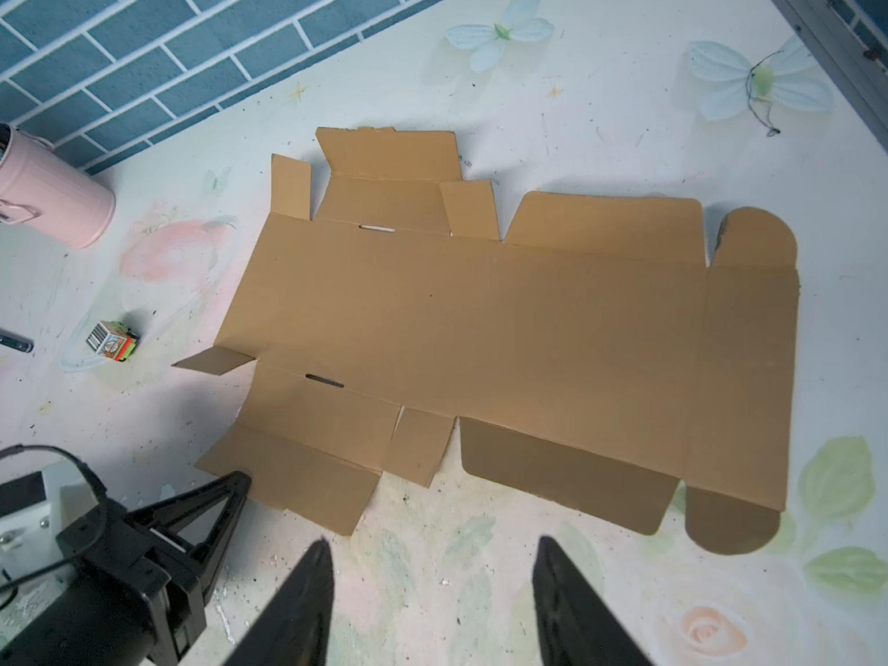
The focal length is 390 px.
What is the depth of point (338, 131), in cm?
38.7
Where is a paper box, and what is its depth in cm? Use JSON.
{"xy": [607, 357], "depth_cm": 28.8}
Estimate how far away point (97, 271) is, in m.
0.513
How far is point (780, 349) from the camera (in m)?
0.256
